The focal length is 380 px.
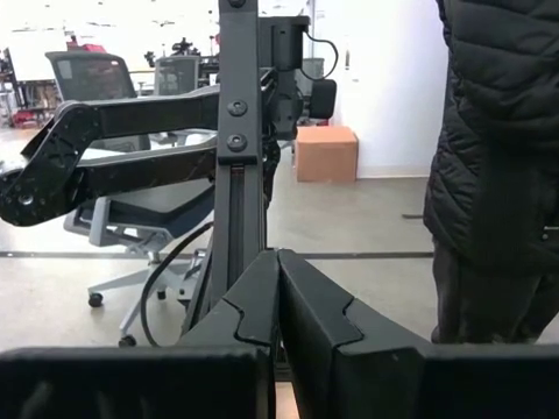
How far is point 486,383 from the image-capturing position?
3.6 centimetres

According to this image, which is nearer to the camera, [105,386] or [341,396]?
[105,386]

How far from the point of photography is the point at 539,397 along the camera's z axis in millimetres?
37

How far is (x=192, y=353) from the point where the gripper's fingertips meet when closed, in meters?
0.077

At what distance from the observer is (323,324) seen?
0.216 feet

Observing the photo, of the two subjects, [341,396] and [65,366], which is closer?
[65,366]

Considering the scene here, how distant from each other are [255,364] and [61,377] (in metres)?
0.018

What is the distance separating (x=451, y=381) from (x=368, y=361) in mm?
17

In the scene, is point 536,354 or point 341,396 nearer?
point 536,354

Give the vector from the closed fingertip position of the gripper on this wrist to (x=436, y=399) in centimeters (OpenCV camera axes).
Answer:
(1.3, -0.1, -7.4)

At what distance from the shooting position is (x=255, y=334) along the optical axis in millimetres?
61

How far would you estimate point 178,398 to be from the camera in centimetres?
3.4

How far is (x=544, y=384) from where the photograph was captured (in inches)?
1.43

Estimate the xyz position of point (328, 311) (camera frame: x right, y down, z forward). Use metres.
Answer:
(0.009, 0.019, 0.070)

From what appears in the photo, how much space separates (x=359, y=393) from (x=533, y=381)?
0.070 ft

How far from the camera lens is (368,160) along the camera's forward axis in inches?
133.13

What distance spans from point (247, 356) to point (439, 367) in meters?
0.018

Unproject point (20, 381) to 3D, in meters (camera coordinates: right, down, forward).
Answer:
(-0.024, 0.016, 0.032)

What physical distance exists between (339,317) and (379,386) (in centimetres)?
2.3

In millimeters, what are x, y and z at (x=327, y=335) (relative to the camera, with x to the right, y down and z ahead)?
(8, 21, 63)

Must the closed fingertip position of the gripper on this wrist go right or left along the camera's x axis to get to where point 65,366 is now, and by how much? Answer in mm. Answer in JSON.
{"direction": "left", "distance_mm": 21}

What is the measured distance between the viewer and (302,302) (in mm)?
77

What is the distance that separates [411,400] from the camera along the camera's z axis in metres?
0.038
